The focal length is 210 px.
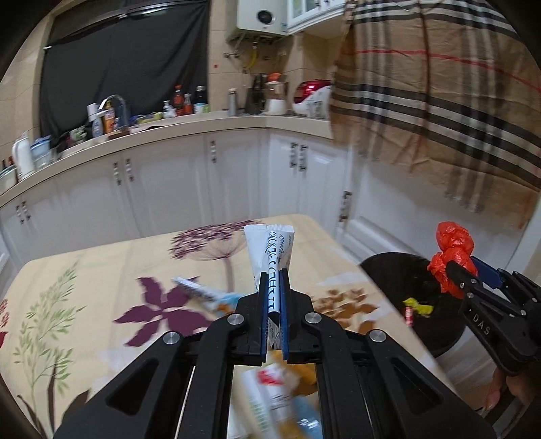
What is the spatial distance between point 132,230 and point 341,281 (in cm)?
110.4

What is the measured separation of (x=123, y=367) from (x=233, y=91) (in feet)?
5.158

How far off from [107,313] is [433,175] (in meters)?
0.638

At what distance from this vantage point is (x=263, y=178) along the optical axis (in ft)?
3.944

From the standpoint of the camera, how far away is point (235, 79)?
1.261 metres

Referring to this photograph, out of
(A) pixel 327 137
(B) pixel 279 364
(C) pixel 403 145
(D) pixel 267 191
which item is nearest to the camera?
(B) pixel 279 364

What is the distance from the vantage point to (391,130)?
16.10 inches

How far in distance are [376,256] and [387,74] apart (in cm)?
45.1

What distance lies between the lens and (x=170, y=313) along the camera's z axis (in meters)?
0.212

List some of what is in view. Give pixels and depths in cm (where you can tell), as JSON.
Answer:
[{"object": "flat white sachet", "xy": [271, 252]}, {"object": "long printed sachet", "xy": [203, 294], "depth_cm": 20.5}, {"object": "red bag", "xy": [453, 250]}, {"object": "flowered tablecloth", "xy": [101, 270], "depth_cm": 25.7}, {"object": "bin", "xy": [392, 274], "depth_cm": 42.2}]

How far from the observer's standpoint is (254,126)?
99.9cm

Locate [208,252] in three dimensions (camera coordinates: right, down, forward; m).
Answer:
(-0.101, 0.041, 0.312)

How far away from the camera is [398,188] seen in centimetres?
49.6

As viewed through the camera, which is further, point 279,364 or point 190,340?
point 279,364

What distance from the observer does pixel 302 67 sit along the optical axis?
109.4 centimetres

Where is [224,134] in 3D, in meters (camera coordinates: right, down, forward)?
(-0.248, -0.468, 0.964)

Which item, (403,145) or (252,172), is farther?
(252,172)

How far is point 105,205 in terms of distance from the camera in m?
0.805
